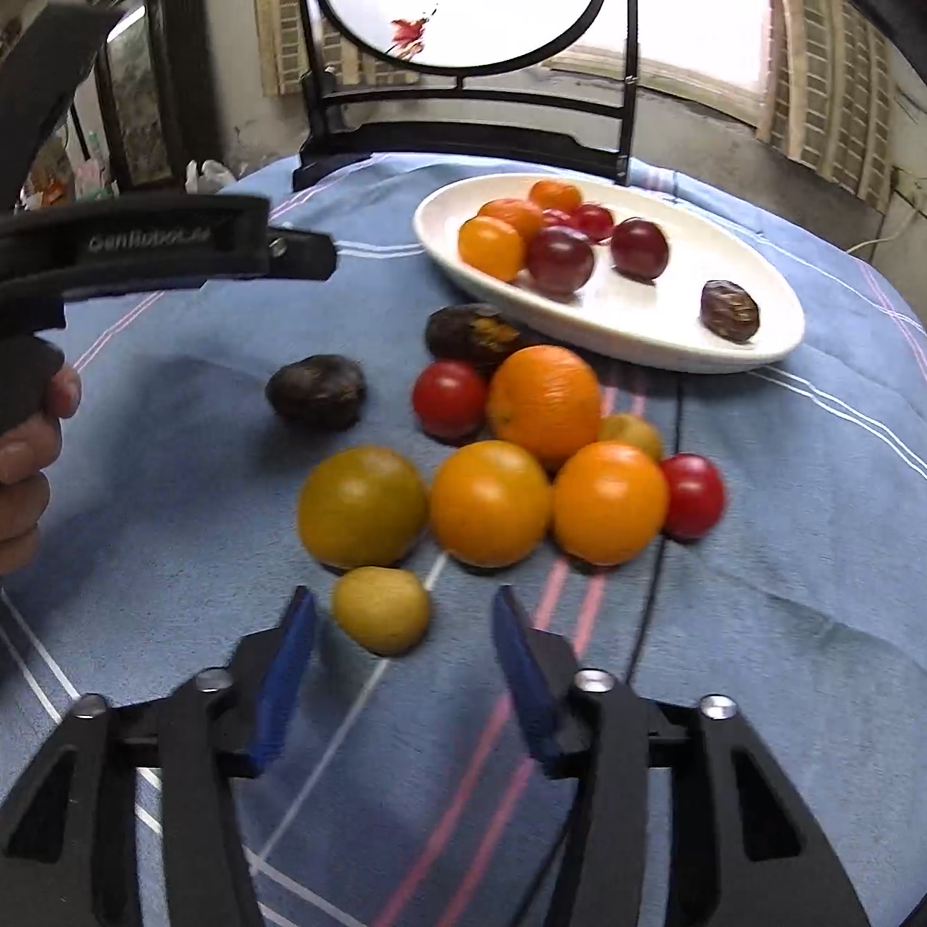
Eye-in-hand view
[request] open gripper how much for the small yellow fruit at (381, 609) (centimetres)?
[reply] 2.9 centimetres
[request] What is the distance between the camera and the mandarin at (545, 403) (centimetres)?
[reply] 13.6 centimetres
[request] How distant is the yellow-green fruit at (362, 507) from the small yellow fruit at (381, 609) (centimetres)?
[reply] 2.9 centimetres
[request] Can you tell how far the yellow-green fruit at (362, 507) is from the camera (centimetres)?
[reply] 12.3 centimetres
